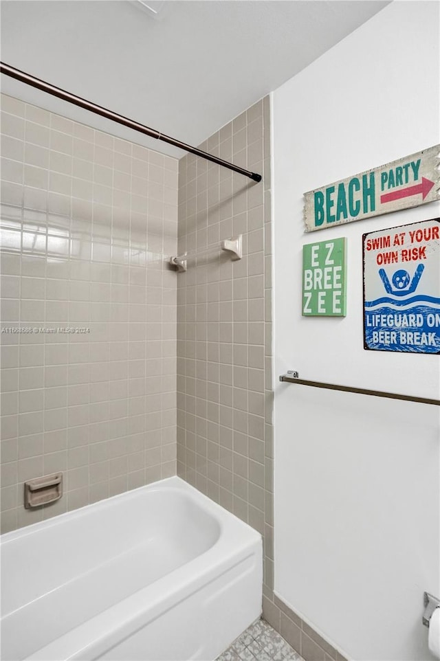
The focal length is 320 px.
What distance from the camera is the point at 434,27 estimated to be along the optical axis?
944mm

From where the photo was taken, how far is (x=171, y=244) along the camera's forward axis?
2033 millimetres

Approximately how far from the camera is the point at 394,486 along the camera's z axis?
1037 millimetres

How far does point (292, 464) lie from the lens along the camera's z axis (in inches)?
53.1

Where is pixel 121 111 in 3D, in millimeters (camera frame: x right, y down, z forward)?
(-485, -1076, 1595)

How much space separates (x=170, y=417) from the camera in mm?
2018

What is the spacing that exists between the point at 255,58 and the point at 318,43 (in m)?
0.23

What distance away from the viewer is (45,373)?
1576 millimetres

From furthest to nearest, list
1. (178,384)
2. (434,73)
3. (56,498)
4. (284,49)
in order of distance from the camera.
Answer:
(178,384)
(56,498)
(284,49)
(434,73)

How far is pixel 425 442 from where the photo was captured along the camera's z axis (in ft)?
3.16

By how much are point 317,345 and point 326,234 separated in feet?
1.38

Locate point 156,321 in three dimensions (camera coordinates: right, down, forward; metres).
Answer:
(-0.38, -0.06, 1.96)

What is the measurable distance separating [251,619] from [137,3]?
7.78 ft

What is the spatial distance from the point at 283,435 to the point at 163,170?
1671 millimetres

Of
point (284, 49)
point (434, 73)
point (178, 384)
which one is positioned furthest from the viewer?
point (178, 384)

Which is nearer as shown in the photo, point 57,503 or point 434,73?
point 434,73

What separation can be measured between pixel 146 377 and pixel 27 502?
0.81 meters

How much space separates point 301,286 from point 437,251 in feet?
1.57

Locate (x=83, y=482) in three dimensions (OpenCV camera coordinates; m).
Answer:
(-0.71, 0.80, 1.70)

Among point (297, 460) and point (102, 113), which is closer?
point (102, 113)

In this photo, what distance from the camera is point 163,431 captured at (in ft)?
6.53

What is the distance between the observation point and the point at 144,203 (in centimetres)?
191

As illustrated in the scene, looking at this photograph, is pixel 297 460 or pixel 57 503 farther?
pixel 57 503
